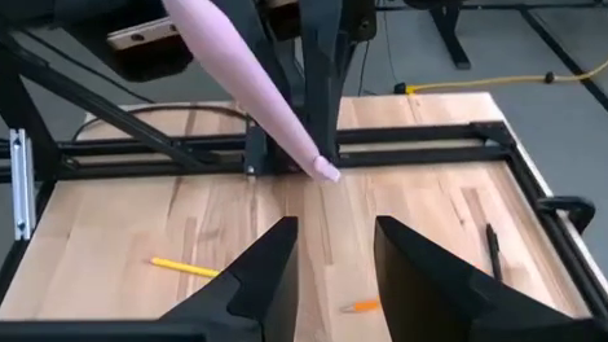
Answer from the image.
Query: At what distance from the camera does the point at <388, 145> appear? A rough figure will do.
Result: Its depth is about 71 cm.
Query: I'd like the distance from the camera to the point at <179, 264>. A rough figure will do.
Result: 55 cm from the camera.
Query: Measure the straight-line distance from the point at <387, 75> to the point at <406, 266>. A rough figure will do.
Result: Estimated: 243 cm.
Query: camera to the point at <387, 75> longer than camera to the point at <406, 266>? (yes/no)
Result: Yes
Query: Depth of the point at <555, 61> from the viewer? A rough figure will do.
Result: 258 cm or so.
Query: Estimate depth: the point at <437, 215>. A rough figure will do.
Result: Its depth is about 62 cm.
